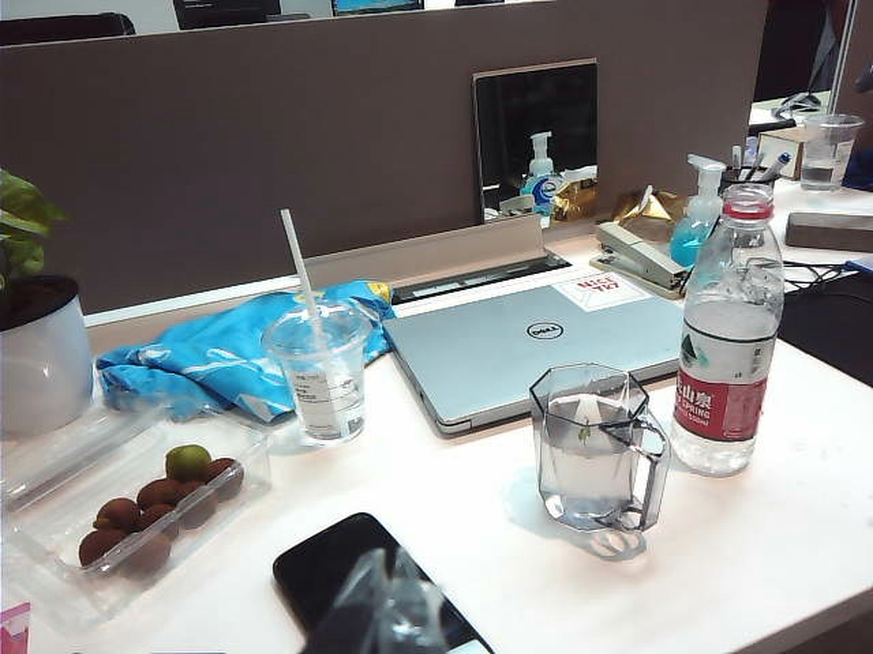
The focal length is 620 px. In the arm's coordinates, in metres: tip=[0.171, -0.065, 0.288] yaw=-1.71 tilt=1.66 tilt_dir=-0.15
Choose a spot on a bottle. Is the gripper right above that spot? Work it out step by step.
Bottle: pixel (734, 289)
Spot straight below the gripper: below the picture
Error right in the picture ≈ 0.197 m
Error up in the picture ≈ 0.334 m
Picture right, in the arm's axes = (cos(yaw), sin(yaw)) = (cos(-1.71), sin(-1.71)) = (-0.139, -0.990)
Picture up, in the arm's axes = (-sin(yaw), cos(yaw)) = (0.990, -0.139)
Move = error right × picture right + error up × picture up = 0.197 × (-0.139, -0.990) + 0.334 × (0.990, -0.139) = (0.303, -0.241) m
Goal = tip + move = (0.171, -0.065) + (0.303, -0.241) = (0.474, -0.306) m
Distance to move = √(0.303² + (-0.241)²) = 0.387 m
Lined up (within 0.02 m)? 0.387 ≥ 0.02, so no
